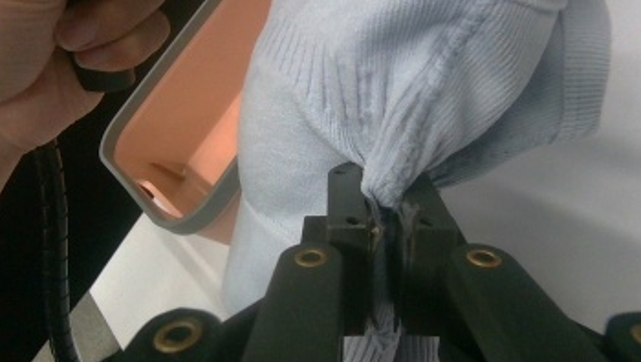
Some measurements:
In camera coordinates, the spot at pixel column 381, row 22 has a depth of 93 millimetres.
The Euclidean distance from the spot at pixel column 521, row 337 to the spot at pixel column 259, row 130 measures 95 millimetres.
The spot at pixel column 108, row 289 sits 414 millimetres from the camera.
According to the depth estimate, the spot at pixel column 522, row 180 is 236 millimetres from the camera.
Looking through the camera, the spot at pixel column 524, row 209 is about 228 millimetres away.
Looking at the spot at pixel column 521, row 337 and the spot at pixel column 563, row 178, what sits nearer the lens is the spot at pixel column 521, row 337.
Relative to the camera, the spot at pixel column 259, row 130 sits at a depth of 127 millimetres.
